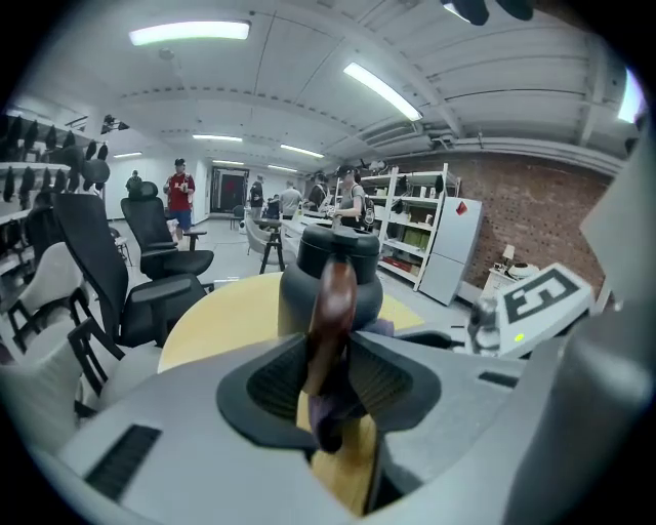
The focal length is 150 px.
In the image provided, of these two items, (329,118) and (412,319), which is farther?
(329,118)

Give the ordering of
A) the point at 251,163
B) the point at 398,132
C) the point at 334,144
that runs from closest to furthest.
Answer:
the point at 398,132, the point at 334,144, the point at 251,163

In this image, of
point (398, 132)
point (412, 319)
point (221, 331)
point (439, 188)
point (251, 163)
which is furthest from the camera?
point (251, 163)

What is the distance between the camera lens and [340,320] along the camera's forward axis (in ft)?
0.31

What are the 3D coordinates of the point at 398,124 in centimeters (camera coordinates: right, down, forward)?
(133.9, -253.0, 222.7)

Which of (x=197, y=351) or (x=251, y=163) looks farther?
(x=251, y=163)

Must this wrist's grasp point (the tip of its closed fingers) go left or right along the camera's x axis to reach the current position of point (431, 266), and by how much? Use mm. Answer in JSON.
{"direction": "right", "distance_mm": 1637}

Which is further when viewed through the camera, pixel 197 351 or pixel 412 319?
pixel 412 319

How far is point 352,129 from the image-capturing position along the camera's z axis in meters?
2.84

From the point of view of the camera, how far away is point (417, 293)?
92.22 inches

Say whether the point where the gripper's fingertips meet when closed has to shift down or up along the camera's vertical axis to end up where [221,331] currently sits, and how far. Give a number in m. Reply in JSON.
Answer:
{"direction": "down", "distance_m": 0.086}

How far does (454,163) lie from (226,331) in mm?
3713

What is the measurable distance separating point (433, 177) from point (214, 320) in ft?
9.94

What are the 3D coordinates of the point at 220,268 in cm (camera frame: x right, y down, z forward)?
(-159.0, 14.3, 205.8)

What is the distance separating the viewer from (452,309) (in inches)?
77.38

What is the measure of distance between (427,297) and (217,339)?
2.79 m

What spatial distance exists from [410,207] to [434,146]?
4.420 ft

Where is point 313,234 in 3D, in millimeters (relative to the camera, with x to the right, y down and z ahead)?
(-14, -25, 156)

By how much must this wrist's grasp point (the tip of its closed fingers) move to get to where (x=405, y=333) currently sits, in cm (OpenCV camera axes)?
(7.5, 2.6, 3.5)

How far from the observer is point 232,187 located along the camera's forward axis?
4.99 metres

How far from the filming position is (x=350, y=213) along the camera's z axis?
1.59 m

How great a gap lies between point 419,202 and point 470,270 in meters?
1.46

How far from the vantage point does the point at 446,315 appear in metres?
1.82

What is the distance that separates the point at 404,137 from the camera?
2372mm

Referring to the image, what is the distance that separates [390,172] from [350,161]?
7.744 ft

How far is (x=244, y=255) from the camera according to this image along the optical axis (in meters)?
2.69

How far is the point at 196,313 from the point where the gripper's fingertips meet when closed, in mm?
327
